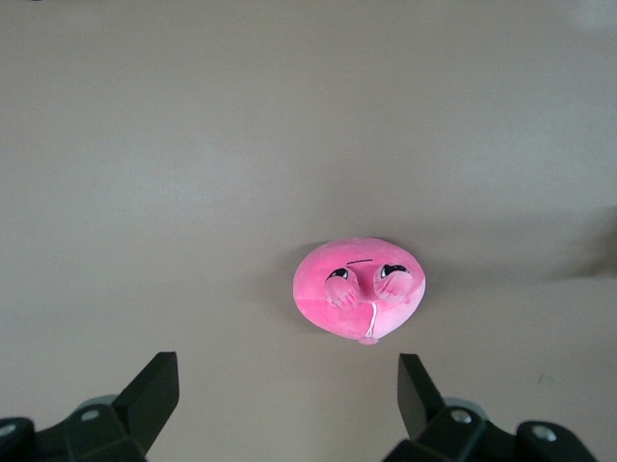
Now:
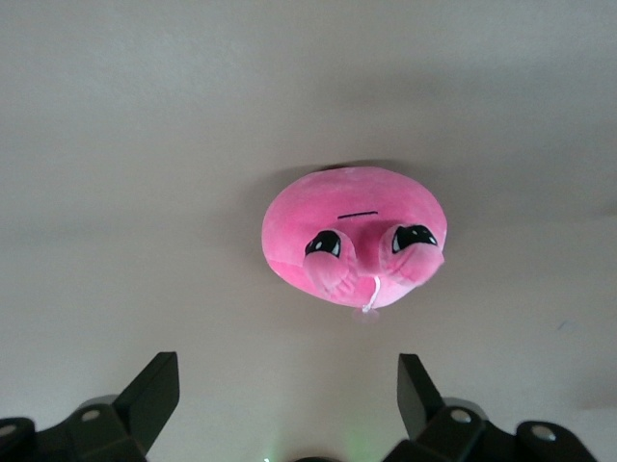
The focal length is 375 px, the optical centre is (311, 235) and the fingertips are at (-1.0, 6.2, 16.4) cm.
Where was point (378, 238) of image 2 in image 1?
[372, 273]
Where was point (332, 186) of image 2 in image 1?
[343, 245]
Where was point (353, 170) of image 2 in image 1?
[358, 238]
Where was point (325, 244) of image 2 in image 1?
[338, 273]
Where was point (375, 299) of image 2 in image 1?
[374, 323]
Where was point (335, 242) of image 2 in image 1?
[344, 272]
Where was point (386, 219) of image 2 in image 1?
[378, 264]
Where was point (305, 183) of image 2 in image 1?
[324, 246]
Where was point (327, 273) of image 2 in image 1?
[339, 287]
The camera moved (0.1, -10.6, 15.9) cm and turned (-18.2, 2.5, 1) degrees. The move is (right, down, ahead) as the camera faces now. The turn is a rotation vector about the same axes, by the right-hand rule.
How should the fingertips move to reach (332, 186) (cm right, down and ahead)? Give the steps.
Same point in image 1: (343, 245)
Lens distortion: small
With the camera's turn undone = (343, 245) rotated by (18.2, -2.5, -1) degrees = (327, 122)
Disparity in y = 122 - 186 = -64 px
Pixels from centre = 122 - 235 = -113 px
Depth = (focal length * move down - pixels from centre * move ahead) / disparity = (375 * (-10.6) - (-113) * 15.9) / (-64) = (-3975 - (-1796.7)) / (-64) = -2178.3 / (-64) = 34.0 cm
Right of the camera = (x - centre x) * depth / focal length = (332 - 311) * 34.0 / 375 = 1.9 cm
Down from the camera = (y - centre y) * depth / focal length = (186 - 235) * 34.0 / 375 = -4.4 cm
Offset = (right, down, depth) - fingertips = (1.9, -4.4, 34.0) - (-1.0, 6.2, 16.4) = (2.9, -10.6, 17.6) cm
If I closed now, would that point be between the fingertips? no
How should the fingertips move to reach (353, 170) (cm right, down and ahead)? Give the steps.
Same point in image 1: (358, 238)
Lens distortion: small
With the camera's turn undone = (358, 238) rotated by (18.2, -2.5, -1) degrees = (342, 115)
Disparity in y = 115 - 170 = -55 px
Pixels from centre = 115 - 235 = -120 px
Depth = (focal length * move down - pixels from centre * move ahead) / disparity = (375 * (-10.6) - (-120) * 15.9) / (-55) = (-3975 - (-1908)) / (-55) = -2067 / (-55) = 37.6 cm
Right of the camera = (x - centre x) * depth / focal length = (353 - 311) * 37.6 / 375 = 4.2 cm
Down from the camera = (y - centre y) * depth / focal length = (170 - 235) * 37.6 / 375 = -6.5 cm
Offset = (right, down, depth) - fingertips = (4.2, -6.5, 37.6) - (-1.0, 6.2, 16.4) = (5.2, -12.7, 21.2) cm
If I closed now, would that point be between the fingertips? no
